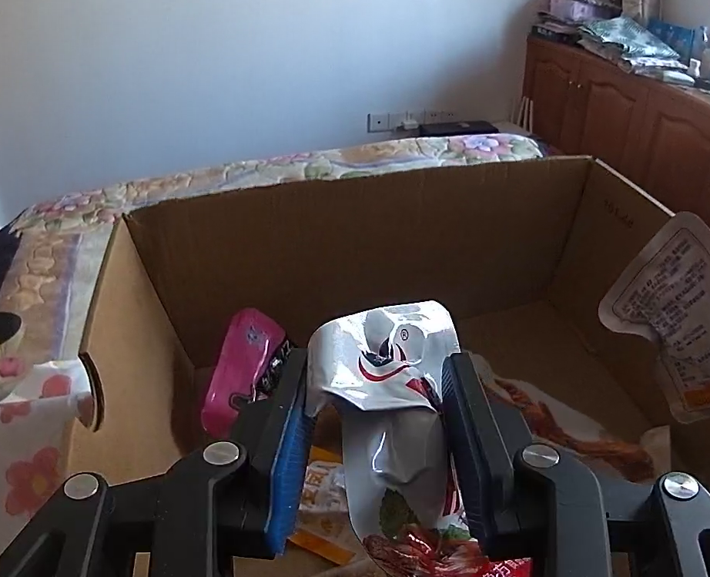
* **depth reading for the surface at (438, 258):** 27.7 cm
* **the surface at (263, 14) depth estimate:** 139.9 cm
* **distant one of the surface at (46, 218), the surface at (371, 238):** The surface at (46, 218)
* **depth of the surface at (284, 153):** 175.3 cm
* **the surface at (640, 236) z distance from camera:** 23.4 cm
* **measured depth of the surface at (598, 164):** 25.9 cm
